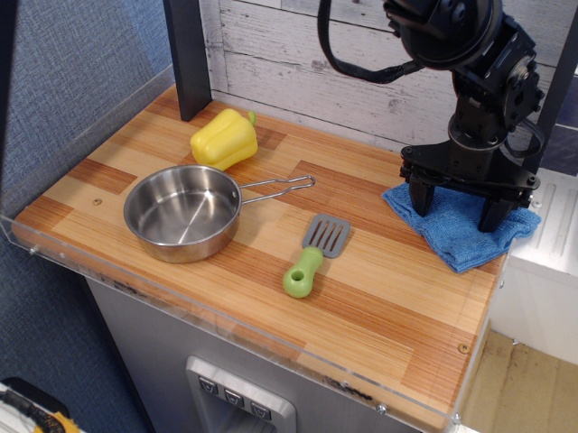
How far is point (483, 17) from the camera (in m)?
0.26
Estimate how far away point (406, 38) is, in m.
0.26
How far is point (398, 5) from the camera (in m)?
0.22
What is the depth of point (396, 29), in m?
0.25
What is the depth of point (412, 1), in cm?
22.1
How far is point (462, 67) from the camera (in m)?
0.27
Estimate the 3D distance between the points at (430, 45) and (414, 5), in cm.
2.8
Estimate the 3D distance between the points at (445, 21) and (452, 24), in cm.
0.7
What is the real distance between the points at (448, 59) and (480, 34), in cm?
1.8
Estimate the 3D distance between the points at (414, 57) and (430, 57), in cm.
0.8
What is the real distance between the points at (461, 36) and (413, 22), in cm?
3.0
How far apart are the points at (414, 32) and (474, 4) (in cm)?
3.1
